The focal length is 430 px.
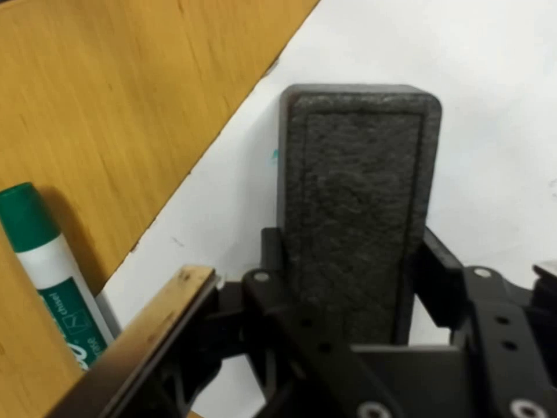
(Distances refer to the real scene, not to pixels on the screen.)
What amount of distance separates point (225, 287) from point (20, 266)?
0.390ft

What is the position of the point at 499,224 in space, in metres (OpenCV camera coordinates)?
(0.094, 0.007, 0.183)

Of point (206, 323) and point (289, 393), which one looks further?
point (206, 323)

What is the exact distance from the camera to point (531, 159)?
173mm

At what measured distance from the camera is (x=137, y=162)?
6.86 inches

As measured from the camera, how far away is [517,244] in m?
0.186

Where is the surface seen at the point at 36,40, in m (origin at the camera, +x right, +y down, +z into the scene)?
(-0.090, -0.062, 0.158)

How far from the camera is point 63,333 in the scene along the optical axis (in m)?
0.176

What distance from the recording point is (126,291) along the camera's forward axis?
194 mm

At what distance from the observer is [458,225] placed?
7.20 inches

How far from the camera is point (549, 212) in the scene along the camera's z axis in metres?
0.180

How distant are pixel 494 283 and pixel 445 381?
46 mm

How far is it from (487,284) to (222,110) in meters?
0.111

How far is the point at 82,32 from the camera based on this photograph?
157 mm

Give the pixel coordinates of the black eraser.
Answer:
(358, 173)

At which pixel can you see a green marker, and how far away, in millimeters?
(54, 275), 166 millimeters

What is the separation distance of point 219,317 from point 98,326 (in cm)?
9.3

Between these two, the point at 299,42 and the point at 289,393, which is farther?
the point at 299,42

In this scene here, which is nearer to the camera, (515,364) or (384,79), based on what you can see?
(515,364)
